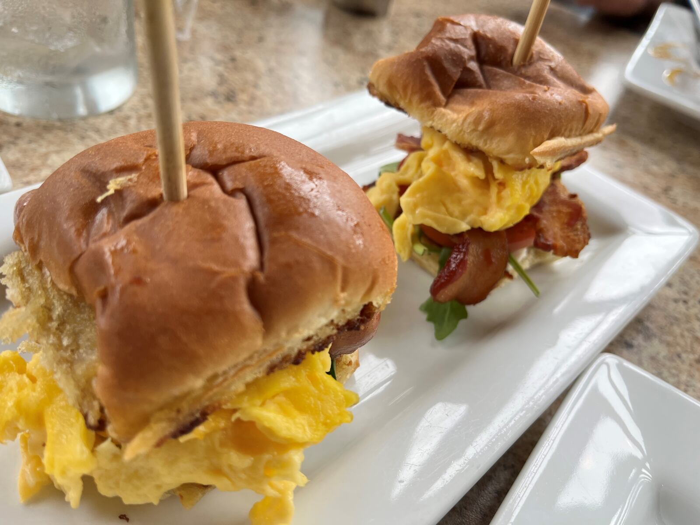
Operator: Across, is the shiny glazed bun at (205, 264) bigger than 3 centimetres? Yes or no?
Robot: yes
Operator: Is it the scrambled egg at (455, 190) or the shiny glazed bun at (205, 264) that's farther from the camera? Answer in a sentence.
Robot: Of the pair the scrambled egg at (455, 190) and the shiny glazed bun at (205, 264), the one farther out is the scrambled egg.
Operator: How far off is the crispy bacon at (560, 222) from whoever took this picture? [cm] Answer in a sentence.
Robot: The estimated depth of the crispy bacon at (560, 222) from the camera is 25.0 centimetres.
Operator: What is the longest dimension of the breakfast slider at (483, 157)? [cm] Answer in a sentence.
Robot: The longest visible dimension of the breakfast slider at (483, 157) is 9.6 centimetres.
